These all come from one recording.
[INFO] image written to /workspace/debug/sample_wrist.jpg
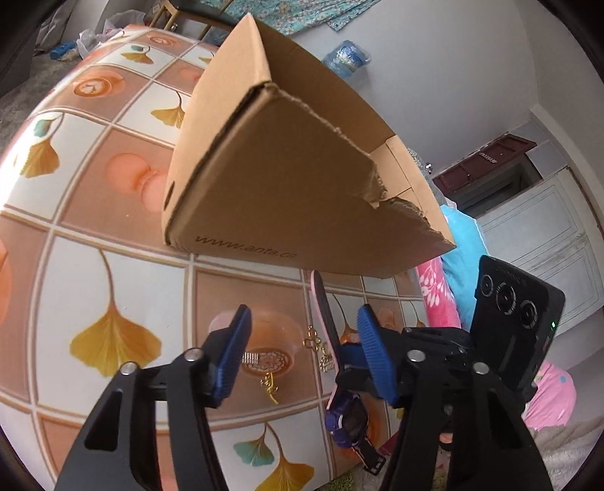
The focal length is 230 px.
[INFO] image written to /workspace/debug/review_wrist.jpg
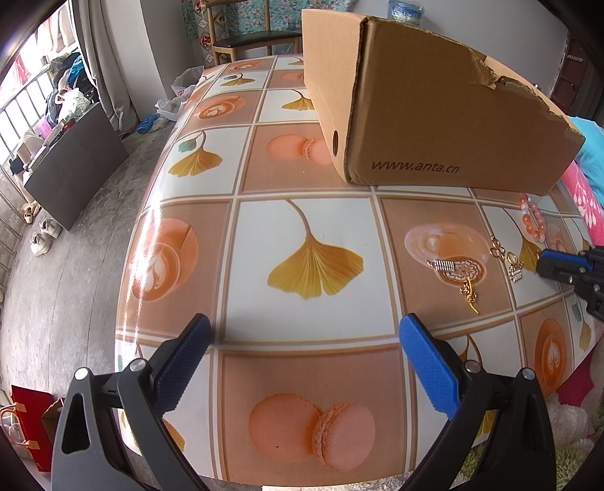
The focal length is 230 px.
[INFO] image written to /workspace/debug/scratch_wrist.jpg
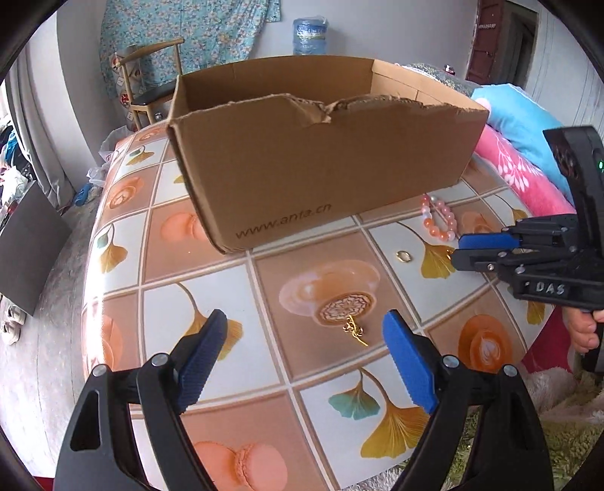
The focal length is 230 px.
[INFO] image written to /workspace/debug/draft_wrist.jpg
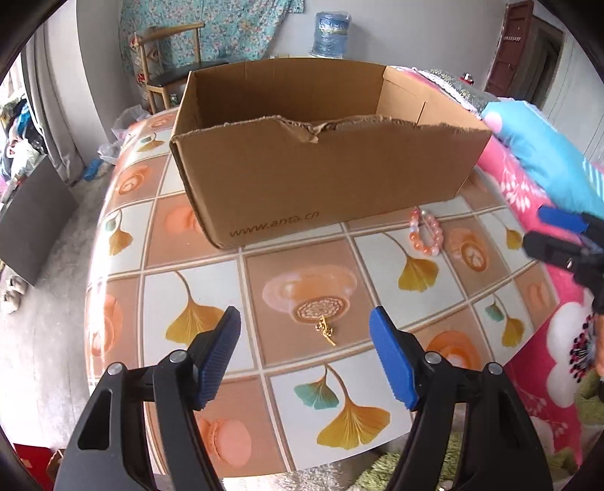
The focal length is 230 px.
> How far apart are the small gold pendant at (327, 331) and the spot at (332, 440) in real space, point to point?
About 8.2 cm
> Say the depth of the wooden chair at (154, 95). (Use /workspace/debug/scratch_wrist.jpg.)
About 78.2 cm
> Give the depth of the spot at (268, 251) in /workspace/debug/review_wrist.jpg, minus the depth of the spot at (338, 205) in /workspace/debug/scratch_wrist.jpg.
-5.0 cm
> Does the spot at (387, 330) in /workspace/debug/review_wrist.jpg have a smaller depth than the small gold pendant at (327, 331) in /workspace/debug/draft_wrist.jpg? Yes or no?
Yes
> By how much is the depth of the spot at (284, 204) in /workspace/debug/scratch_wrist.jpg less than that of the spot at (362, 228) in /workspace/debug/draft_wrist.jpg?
6.0 cm
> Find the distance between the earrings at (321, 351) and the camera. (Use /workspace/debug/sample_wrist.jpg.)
About 17.9 cm
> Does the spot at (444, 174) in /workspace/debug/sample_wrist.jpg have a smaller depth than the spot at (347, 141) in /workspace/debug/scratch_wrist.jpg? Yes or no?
No
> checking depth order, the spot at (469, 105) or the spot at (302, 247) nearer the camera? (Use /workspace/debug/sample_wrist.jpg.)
The spot at (302, 247)
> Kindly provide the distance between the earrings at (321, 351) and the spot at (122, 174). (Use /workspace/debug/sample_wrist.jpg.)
About 20.2 cm
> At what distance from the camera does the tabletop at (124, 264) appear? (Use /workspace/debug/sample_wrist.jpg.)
About 10.2 cm
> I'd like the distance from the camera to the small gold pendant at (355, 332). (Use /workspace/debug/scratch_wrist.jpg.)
About 14.2 cm
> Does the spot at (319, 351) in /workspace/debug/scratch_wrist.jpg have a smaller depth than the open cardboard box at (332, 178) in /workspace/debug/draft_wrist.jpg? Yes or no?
Yes
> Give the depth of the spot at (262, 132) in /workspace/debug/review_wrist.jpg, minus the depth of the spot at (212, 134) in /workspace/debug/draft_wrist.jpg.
8.6 cm
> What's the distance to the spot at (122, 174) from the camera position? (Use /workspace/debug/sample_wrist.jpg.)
About 11.5 cm
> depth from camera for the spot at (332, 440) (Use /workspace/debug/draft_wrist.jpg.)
About 11.9 cm
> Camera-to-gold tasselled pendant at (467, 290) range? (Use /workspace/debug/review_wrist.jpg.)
About 11.8 cm
